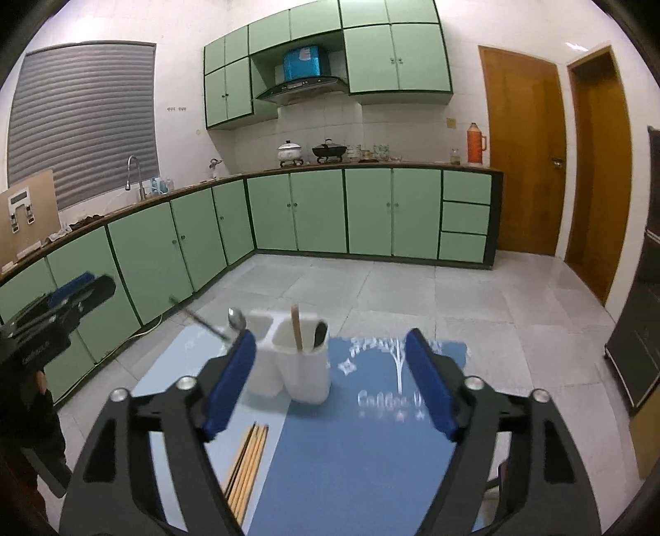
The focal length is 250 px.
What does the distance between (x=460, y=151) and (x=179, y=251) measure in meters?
2.27

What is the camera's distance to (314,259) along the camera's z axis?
2.16 meters

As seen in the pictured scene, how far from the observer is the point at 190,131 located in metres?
1.94

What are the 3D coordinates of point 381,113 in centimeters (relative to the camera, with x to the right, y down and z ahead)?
(46.3, -141.8, 195.0)

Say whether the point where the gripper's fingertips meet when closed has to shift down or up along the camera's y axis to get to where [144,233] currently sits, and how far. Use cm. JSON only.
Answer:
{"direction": "up", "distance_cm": 25.5}

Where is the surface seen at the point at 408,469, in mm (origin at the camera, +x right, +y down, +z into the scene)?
(97, 250, 232)

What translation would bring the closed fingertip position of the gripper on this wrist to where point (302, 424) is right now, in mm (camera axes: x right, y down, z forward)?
(-42, 186, 185)

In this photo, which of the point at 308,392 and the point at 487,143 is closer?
the point at 308,392

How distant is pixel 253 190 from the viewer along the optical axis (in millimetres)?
2132

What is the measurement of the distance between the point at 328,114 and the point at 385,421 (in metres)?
2.47

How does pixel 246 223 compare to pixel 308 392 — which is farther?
pixel 246 223

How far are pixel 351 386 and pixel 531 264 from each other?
7.381 ft

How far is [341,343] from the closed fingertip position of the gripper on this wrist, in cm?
35.6

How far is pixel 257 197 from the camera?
2.15 metres

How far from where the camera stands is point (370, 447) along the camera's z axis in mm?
270

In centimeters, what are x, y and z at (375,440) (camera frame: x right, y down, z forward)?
(6.0, 23.0, 28.0)

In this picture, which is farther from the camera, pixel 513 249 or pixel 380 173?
pixel 513 249

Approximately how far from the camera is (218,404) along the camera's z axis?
6.7 cm

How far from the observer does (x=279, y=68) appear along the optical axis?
6.521 feet

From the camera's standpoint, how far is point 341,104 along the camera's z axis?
6.631 ft

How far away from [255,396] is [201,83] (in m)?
2.90

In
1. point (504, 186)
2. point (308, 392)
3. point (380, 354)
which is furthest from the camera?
point (504, 186)

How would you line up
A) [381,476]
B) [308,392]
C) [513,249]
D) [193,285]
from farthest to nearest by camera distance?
[513,249] → [193,285] → [308,392] → [381,476]

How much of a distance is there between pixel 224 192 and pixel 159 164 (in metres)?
0.72

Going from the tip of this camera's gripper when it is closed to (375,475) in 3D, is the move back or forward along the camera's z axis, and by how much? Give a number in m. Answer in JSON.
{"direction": "forward", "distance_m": 0.102}

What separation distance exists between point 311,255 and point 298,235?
209 millimetres

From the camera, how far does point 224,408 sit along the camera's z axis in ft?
0.23
